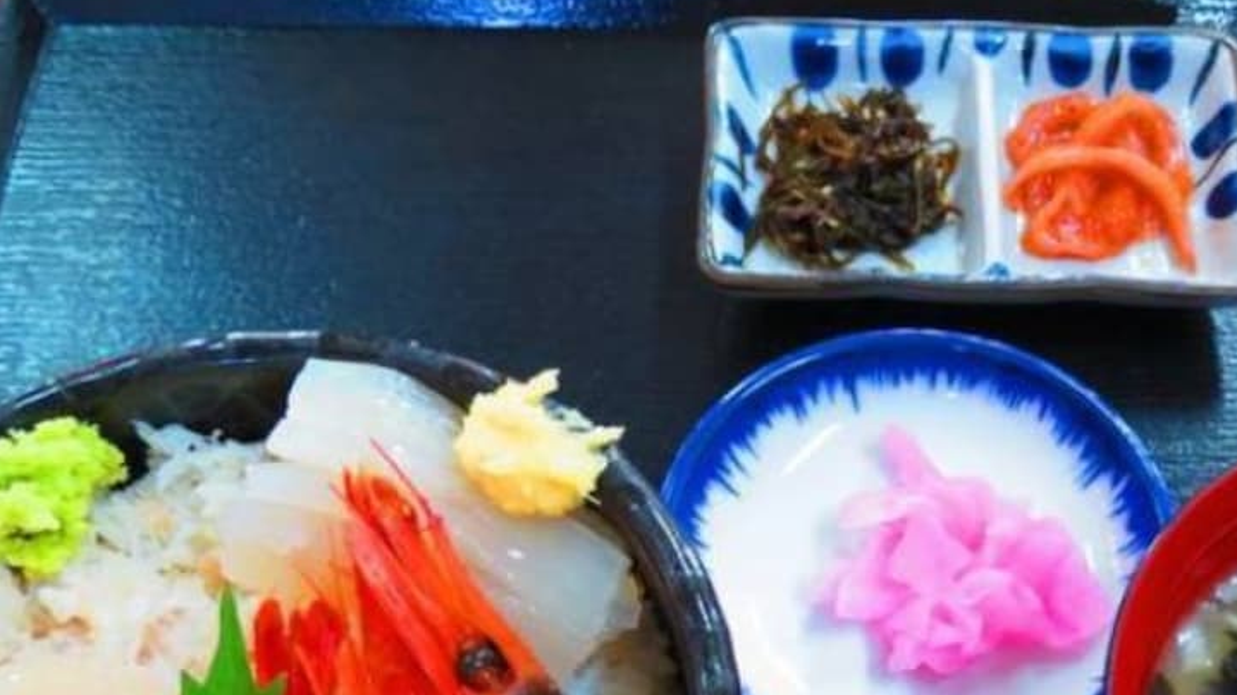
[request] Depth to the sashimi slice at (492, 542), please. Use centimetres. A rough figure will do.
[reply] 40 centimetres
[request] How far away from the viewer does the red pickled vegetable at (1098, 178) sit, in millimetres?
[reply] 504 millimetres
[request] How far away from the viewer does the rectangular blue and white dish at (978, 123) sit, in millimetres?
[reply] 512 millimetres
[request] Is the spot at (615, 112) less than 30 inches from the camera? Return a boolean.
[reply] true
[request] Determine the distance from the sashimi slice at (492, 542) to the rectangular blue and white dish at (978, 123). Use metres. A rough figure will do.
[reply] 0.18 metres
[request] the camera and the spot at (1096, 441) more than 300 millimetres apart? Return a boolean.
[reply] true
